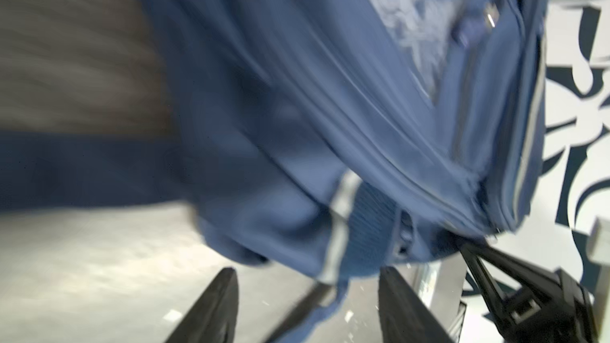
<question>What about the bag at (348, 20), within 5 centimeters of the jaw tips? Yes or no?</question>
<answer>no</answer>
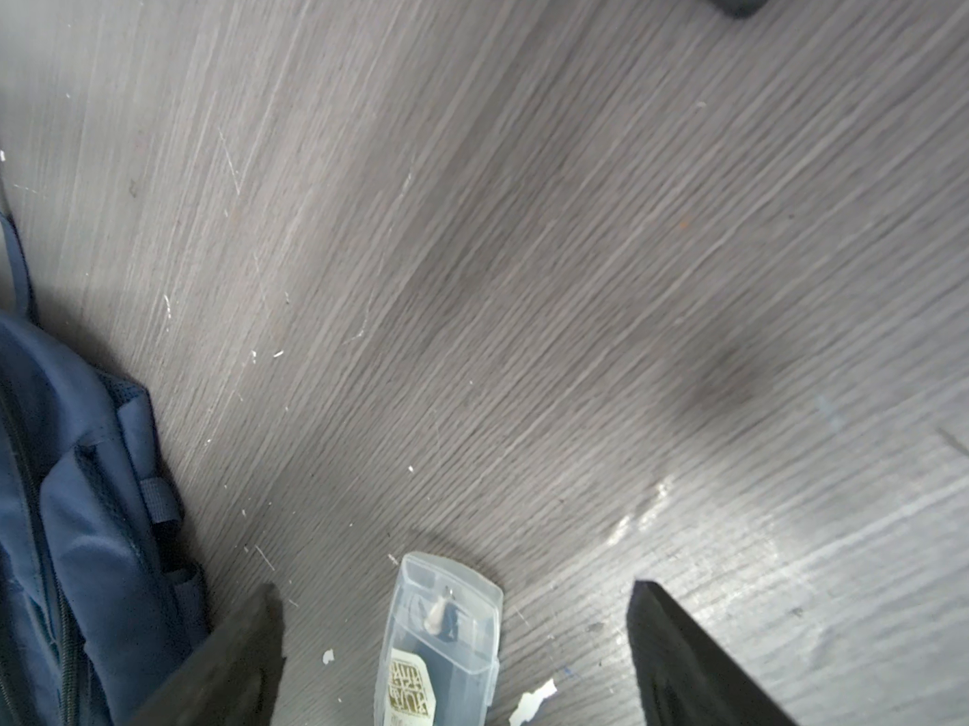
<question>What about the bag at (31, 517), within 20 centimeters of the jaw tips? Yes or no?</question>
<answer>no</answer>
